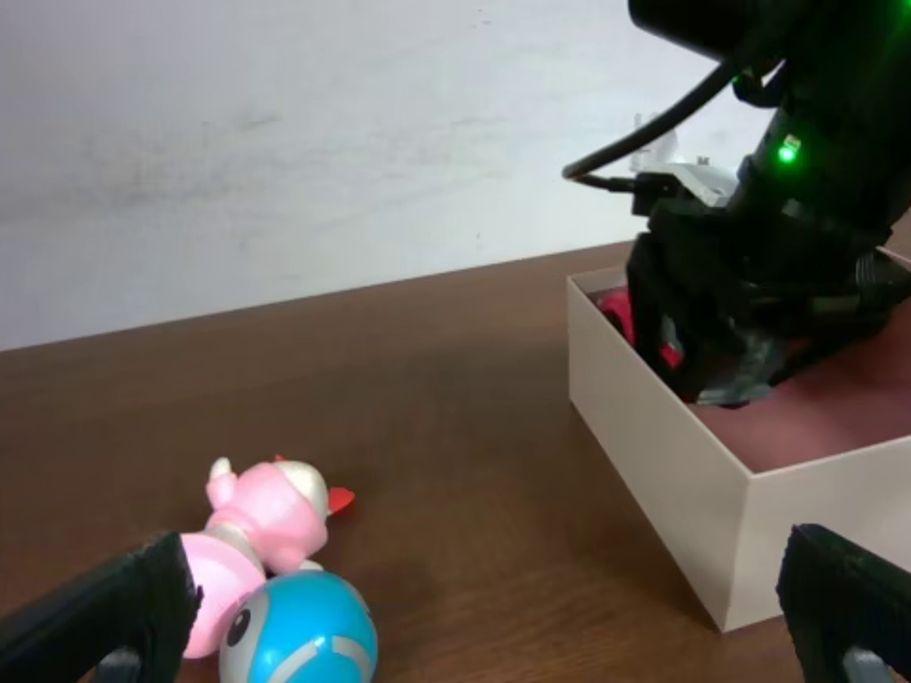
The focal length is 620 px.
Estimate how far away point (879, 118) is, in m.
0.206
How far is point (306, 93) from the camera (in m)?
0.535
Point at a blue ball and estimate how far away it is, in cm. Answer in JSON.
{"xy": [298, 636], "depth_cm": 22.0}
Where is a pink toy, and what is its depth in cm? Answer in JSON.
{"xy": [274, 503], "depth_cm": 30.4}
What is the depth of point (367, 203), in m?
0.591
